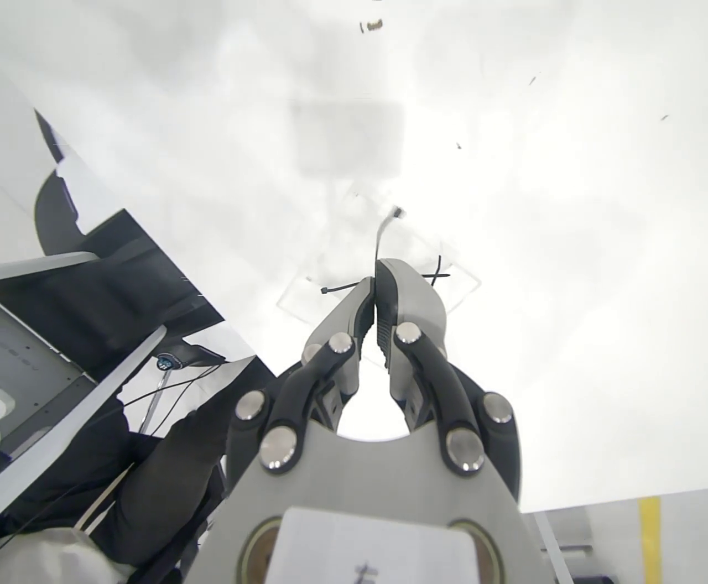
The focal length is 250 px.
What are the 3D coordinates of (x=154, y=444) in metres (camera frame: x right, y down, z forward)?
(-0.667, 0.516, 0.744)

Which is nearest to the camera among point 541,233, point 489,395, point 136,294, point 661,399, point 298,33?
point 489,395

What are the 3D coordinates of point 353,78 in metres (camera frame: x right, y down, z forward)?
(-0.013, -0.112, 0.142)

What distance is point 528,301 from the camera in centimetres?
19.1

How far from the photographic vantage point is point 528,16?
0.410 feet

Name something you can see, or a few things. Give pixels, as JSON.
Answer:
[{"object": "thin zip tie", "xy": [384, 224]}, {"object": "clear plastic sheet", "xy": [458, 288]}]

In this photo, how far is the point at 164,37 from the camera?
14.0 centimetres

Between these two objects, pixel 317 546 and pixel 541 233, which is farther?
pixel 541 233

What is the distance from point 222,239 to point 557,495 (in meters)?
0.455

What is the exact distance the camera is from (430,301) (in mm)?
102

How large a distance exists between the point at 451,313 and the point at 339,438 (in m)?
0.157

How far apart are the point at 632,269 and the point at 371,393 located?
0.234 metres

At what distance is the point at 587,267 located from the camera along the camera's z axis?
0.176 m

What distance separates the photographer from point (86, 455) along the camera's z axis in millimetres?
601

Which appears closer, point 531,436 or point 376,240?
point 376,240

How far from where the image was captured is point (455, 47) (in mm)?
132

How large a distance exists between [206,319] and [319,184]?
607 mm

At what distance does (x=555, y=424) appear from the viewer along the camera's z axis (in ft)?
0.798
